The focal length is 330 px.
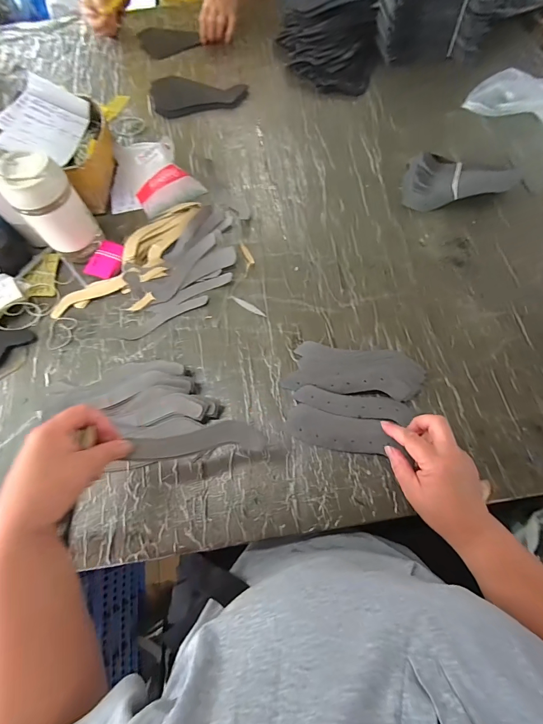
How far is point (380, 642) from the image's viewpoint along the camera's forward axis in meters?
0.22

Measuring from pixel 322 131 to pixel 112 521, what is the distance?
2.529ft

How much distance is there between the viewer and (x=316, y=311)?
50.6 cm

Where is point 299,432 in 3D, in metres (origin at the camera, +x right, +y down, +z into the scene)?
(0.037, 0.093, 0.434)

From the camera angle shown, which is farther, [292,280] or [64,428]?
[292,280]

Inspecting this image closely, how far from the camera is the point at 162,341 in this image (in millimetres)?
499

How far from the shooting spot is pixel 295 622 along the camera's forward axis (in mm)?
235

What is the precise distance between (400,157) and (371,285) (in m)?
0.29

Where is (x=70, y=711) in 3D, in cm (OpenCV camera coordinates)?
(-17.9, 31.1, 29.3)

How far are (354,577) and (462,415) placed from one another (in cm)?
26.2

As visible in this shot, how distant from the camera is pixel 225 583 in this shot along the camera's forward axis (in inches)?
15.34

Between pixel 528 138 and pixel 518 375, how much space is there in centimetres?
48.8

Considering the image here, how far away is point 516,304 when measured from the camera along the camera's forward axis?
1.597 ft

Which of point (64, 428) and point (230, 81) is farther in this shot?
point (230, 81)

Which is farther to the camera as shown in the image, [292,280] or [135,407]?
[292,280]

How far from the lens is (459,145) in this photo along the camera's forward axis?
61.4cm

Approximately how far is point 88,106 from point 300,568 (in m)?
0.80

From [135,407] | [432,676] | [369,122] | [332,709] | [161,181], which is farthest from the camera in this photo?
[369,122]

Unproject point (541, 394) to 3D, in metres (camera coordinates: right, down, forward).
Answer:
(0.360, 0.043, 0.439)

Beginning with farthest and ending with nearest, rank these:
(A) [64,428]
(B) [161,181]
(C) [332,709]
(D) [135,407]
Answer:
(B) [161,181], (D) [135,407], (A) [64,428], (C) [332,709]

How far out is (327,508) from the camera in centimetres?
40.0

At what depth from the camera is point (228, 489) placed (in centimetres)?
41.5

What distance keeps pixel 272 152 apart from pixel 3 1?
1269 millimetres
